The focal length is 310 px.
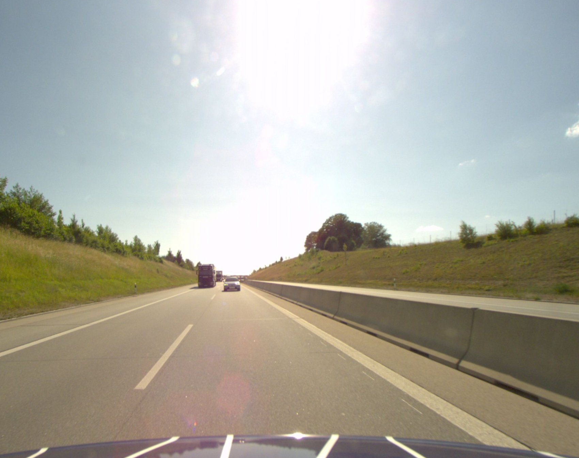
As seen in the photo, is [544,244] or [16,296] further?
[544,244]

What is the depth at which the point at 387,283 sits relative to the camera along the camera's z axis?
40342 millimetres

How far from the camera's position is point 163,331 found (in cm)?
885

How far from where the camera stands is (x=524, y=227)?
38.6 meters

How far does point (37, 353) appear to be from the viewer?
5.91 meters

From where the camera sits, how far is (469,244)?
42117 mm

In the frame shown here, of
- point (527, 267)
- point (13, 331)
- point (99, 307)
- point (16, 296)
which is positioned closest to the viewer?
point (13, 331)

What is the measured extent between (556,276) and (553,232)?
11.8m

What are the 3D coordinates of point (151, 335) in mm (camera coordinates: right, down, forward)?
(-4046, 3063, 8133)

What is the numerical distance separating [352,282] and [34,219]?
42.9 meters

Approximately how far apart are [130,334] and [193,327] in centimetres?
206

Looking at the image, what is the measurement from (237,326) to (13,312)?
1124 cm

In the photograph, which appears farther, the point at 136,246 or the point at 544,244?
the point at 136,246

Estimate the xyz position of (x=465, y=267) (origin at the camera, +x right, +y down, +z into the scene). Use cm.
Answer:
(1659, 412, 3398)

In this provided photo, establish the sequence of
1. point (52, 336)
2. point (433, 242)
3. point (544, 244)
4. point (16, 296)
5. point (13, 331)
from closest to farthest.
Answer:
point (52, 336) < point (13, 331) < point (16, 296) < point (544, 244) < point (433, 242)

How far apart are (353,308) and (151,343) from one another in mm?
6094

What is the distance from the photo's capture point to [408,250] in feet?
184

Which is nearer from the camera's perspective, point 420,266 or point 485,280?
point 485,280

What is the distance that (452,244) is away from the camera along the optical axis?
46935 millimetres

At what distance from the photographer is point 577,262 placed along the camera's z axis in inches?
983

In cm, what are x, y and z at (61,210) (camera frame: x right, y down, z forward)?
(-3412, -313, 4167)

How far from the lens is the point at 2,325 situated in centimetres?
989

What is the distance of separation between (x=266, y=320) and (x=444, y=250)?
3978cm
